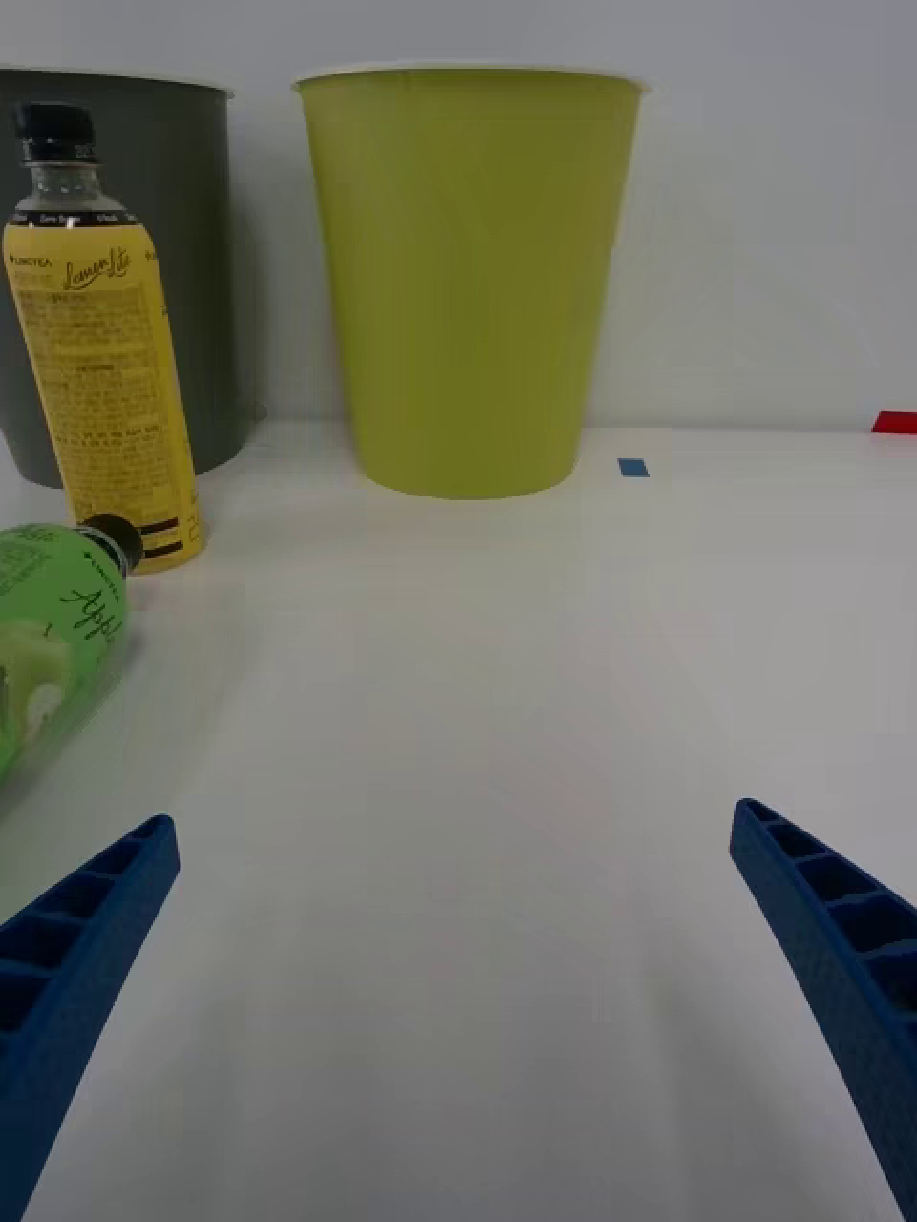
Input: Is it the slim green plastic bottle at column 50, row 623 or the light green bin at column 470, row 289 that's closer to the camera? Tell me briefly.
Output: The slim green plastic bottle is closer.
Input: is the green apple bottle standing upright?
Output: No, the green apple bottle is lying on its side.
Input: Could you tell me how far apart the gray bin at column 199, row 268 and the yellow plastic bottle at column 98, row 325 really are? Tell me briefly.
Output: I get 0.163 m.
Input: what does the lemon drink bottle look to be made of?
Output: It looks like clear plastic with a printed wrap label.
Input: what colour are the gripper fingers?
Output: dark blue
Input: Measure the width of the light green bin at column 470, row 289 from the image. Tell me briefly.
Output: Around 0.170 m across.
